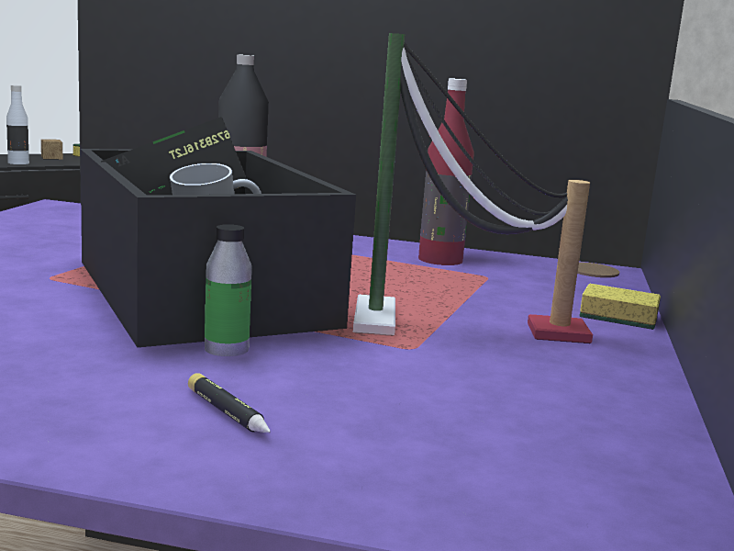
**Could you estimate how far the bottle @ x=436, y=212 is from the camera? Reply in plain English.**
It's 141.5 centimeters away.

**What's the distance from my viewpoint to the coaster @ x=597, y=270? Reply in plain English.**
It's about 145.9 centimeters away.

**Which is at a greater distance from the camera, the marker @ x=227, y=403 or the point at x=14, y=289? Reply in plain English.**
The point at x=14, y=289, by depth.

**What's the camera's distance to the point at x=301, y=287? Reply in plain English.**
Somewhere near 103.6 centimeters.

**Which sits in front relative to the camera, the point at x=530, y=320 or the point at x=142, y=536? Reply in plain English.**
Going with the point at x=142, y=536.

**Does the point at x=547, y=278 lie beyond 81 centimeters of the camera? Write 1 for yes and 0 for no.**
1

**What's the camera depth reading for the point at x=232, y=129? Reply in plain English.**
I'd say 151.5 centimeters.

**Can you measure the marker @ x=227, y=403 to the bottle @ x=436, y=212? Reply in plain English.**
They're about 69.7 centimeters apart.

